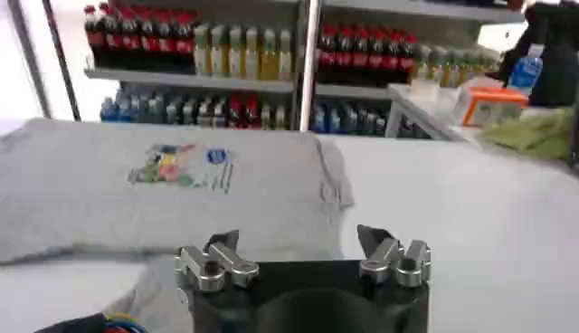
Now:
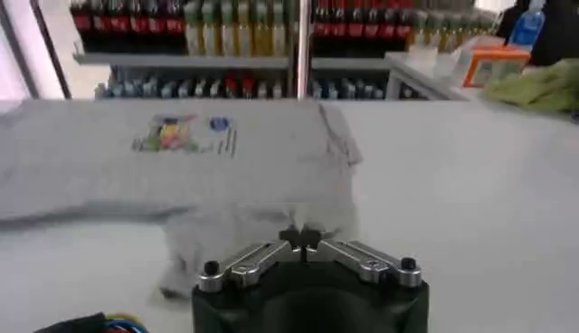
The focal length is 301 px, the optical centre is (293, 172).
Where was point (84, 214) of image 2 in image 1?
[73, 251]
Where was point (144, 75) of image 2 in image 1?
[151, 91]
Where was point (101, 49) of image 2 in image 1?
[112, 65]
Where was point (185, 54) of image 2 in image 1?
[193, 74]
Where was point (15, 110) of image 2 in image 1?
[19, 131]
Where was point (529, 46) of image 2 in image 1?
[528, 89]
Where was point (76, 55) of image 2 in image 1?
[86, 69]
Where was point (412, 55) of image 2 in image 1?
[414, 89]
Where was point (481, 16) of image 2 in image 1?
[483, 54]
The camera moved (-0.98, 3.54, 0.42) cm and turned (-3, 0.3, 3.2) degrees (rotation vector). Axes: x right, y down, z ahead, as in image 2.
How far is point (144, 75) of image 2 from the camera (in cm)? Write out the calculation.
Match in image 1: (151, 91)
Lens distortion: small
Corrected for the turn = (151, 91) rotated by (3, -0.3, -3.2) degrees = (142, 82)
Parallax in y = 82 − 75 = 7 px, too small to triangulate
Depth ≈ 146.5 cm
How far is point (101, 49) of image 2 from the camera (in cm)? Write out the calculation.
Match in image 1: (112, 65)
Lens distortion: small
Corrected for the turn = (112, 65) rotated by (3, -0.3, -3.2) degrees = (100, 57)
Parallax in y = 57 − 49 = 8 px, too small to triangulate
Depth ≈ 123.3 cm
